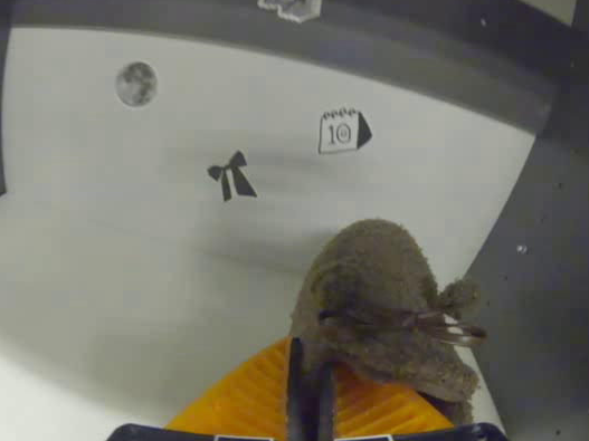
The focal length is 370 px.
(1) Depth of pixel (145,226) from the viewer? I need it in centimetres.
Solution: approximately 31.4 cm
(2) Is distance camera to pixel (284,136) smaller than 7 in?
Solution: no
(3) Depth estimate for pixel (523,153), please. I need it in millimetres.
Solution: approximately 259 mm
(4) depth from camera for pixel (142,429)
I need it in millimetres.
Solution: approximately 71 mm
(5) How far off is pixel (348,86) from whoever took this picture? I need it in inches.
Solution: approximately 9.7 in
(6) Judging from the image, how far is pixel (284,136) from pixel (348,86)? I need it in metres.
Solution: approximately 0.065 m
